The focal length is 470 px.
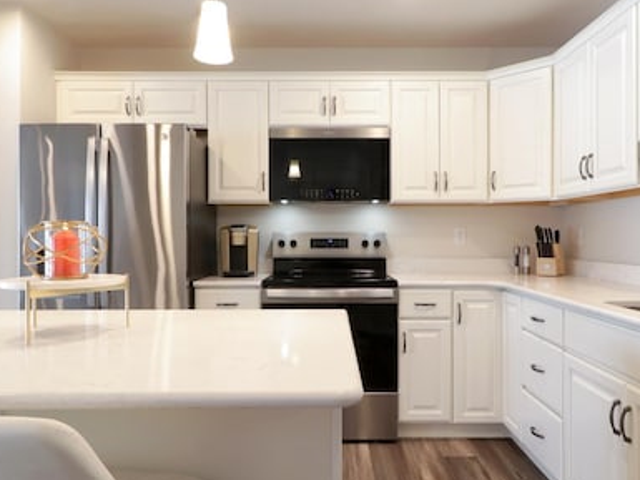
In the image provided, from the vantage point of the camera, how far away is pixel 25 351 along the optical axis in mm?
1100

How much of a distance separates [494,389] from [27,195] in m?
2.88

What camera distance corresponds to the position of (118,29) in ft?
10.2

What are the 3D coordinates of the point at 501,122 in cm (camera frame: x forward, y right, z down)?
(294, 115, -75)

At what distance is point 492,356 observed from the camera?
2719 millimetres

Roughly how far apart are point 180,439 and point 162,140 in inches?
78.7

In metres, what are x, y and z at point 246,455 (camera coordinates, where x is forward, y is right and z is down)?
(1.06, -0.16, 0.48)

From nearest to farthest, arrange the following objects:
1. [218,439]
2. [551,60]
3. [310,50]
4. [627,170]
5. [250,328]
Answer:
1. [218,439]
2. [250,328]
3. [627,170]
4. [551,60]
5. [310,50]

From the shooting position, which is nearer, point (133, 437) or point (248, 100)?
point (133, 437)

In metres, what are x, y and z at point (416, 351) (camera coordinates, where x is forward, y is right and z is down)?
(2.76, 0.57, 0.65)

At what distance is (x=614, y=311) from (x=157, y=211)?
2250 millimetres

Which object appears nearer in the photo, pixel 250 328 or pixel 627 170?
pixel 250 328

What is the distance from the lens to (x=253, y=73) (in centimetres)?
303

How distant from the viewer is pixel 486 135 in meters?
3.02

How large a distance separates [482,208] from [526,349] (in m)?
1.19

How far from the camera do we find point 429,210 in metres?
3.33

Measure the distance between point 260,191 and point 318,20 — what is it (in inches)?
44.6

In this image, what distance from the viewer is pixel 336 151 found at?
3.03 meters

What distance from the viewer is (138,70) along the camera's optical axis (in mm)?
3419

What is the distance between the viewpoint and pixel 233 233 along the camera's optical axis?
3034 millimetres

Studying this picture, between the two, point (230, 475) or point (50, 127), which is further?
point (50, 127)

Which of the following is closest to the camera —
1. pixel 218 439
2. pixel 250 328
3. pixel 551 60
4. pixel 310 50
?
pixel 218 439

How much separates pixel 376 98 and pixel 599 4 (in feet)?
4.56
